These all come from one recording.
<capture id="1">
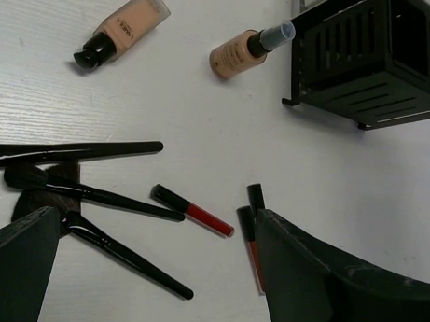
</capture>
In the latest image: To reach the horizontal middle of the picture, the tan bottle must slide right.
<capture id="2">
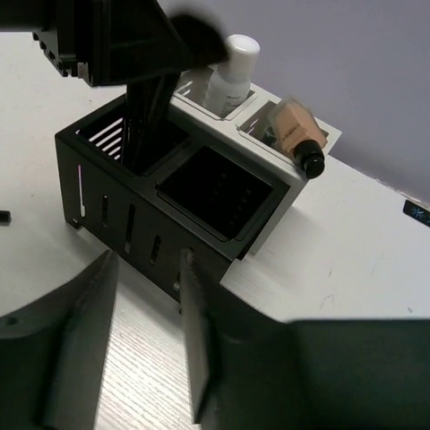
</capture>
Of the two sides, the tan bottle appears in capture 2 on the right.
